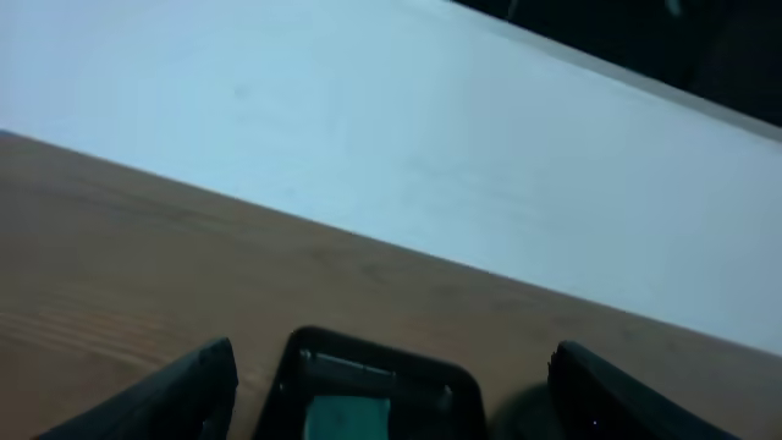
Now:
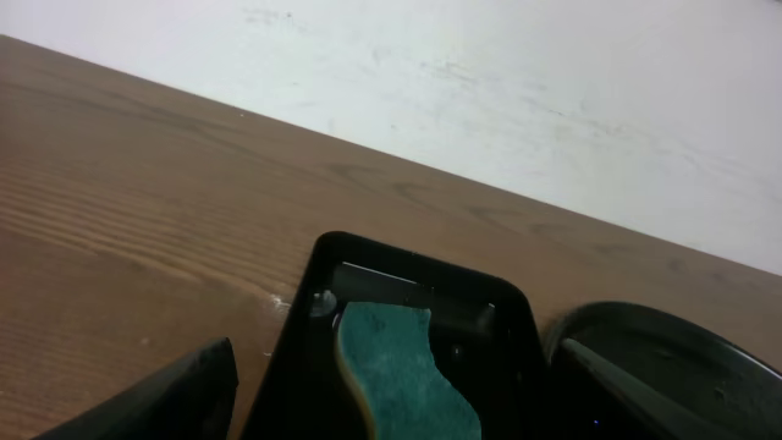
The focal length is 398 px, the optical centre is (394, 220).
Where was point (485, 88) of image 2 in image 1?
[447, 177]
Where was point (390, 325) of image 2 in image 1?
[352, 417]
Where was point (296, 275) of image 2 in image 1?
[271, 368]
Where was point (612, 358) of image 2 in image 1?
[562, 435]
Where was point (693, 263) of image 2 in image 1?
[647, 330]
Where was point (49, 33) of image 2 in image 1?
[52, 131]
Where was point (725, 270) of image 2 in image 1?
[677, 336]
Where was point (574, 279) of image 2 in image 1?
[532, 354]
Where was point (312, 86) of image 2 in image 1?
[291, 175]
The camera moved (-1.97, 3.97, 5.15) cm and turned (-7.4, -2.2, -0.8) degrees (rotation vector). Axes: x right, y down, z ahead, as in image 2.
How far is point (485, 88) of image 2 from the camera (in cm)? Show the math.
Match in image 1: (447, 177)
Lens distortion: small
With the camera's turn undone = (447, 177) rotated by (7.4, 2.2, 0.8) degrees = (465, 124)
Disparity in y = 124 − 88 = 36 px
Pixels from centre = 124 − 220 = -96 px
Depth = (focal length × move down − pixels from centre × move ahead) / disparity = (398 × 3.97 − (-96) × 5.15) / 36 = (1580.06 − (-494.4)) / 36 = 2074.46 / 36 = 57.6 cm
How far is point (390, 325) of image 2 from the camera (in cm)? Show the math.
Match in image 1: (352, 417)
Lens distortion: small
With the camera's turn undone = (352, 417) rotated by (7.4, 2.2, 0.8) degrees = (367, 356)
Disparity in y = 356 − 325 = 31 px
Pixels from centre = 356 − 220 = 136 px
Depth = (focal length × move down − pixels from centre × move ahead) / disparity = (398 × 3.97 − 136 × 5.15) / 31 = (1580.06 − 700.4) / 31 = 879.66 / 31 = 28.4 cm
